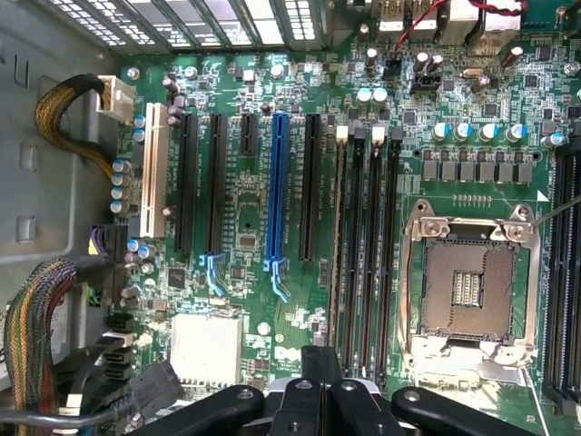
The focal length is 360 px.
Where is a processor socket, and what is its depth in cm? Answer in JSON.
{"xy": [467, 282], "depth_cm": 21.1}
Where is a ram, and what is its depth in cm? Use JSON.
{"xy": [340, 255], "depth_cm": 22.2}
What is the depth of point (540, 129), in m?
0.20
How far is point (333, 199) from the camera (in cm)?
22.3
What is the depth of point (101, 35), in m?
0.22
